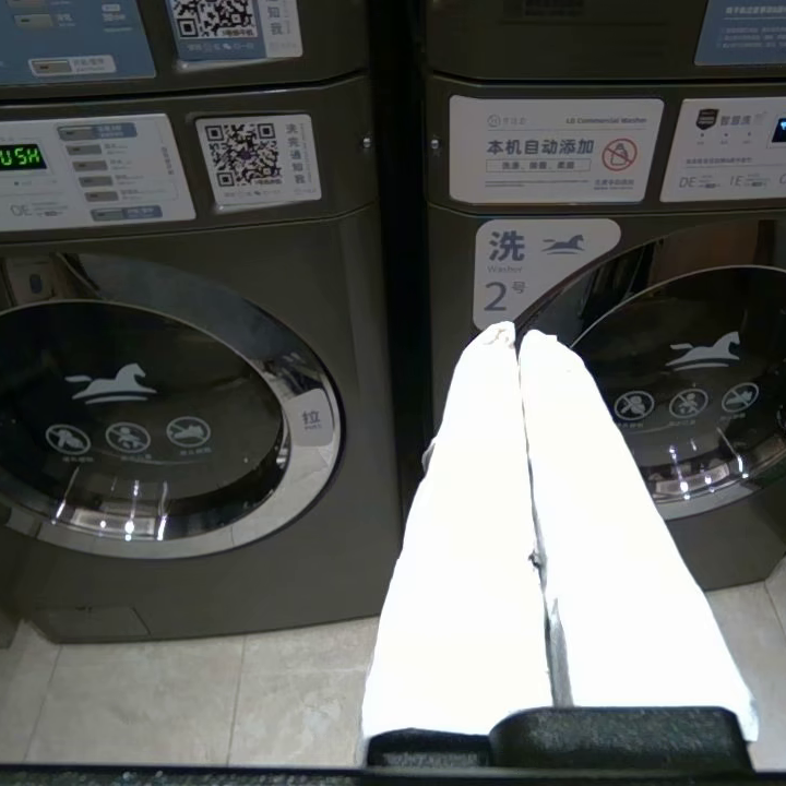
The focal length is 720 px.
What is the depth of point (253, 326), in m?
0.81
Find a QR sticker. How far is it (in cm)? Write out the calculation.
Location: (263, 170)
Endpoints: (206, 163), (315, 155)
Apparent size = sqrt((315 - 206)**2 + (163 - 155)**2) = 109 px
Actual size ~ 10.0 cm
Distance = focal length * actual size / apparent size = 720 * 10.0 / 109 = 66.1 cm
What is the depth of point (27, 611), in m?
1.22
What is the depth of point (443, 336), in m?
0.86
